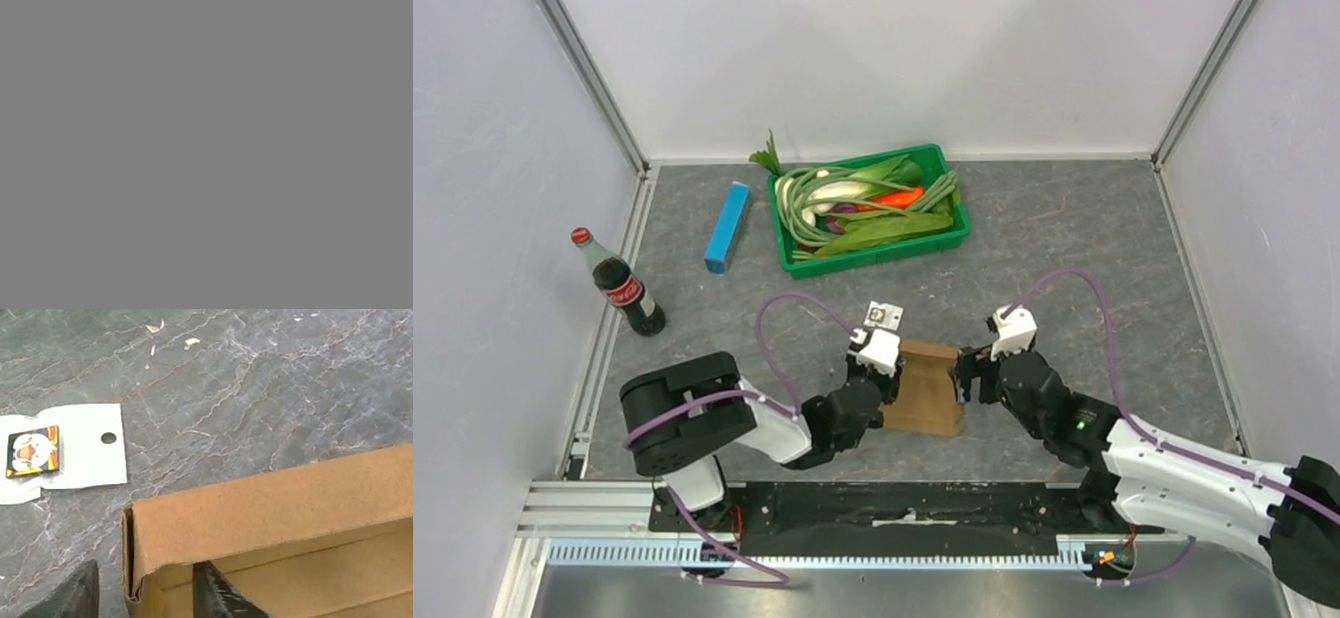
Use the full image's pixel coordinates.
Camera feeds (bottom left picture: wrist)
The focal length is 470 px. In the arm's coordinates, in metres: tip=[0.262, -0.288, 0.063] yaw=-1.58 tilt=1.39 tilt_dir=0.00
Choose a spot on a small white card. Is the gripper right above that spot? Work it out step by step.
Small white card: at (59, 452)
Spot straight below the gripper: (144, 574)
Gap right in the picture ~ -0.044 m
Gap up in the picture ~ 0.080 m
Picture right, in the arm's axes = (cos(yaw), sin(yaw)) = (cos(-1.58), sin(-1.58)) = (-0.009, -1.000)
Picture up, in the arm's axes = (-sin(yaw), cos(yaw)) = (1.000, -0.009)
Move = gap right * picture right + gap up * picture up = -0.044 * (-0.009, -1.000) + 0.080 * (1.000, -0.009) = (0.080, 0.043) m
Goal = tip + move = (0.262, -0.288) + (0.080, 0.043) = (0.342, -0.245) m
Length of the move = sqrt(0.080**2 + 0.043**2) = 0.091 m
Lined up (within 0.02 m)? 0.091 >= 0.02, so no
